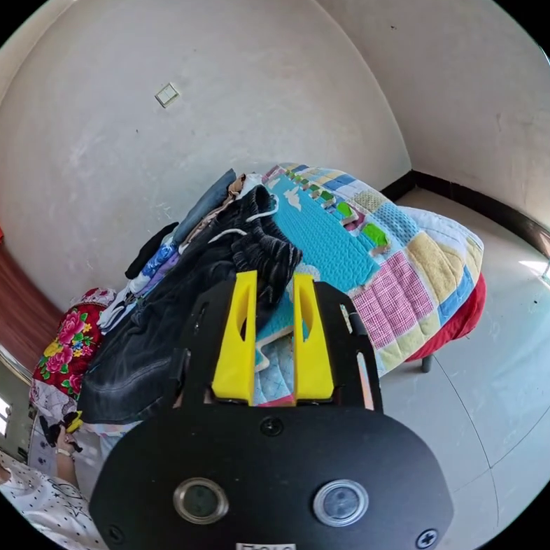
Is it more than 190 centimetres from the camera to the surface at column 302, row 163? no
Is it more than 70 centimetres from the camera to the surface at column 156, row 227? yes
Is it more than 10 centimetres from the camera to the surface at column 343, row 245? yes
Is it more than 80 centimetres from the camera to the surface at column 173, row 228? yes
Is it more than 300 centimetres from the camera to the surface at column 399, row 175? no
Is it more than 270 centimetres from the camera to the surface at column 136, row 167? no
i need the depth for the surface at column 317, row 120 roughly 113.9 centimetres
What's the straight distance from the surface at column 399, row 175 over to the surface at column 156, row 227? roughly 216.9 centimetres
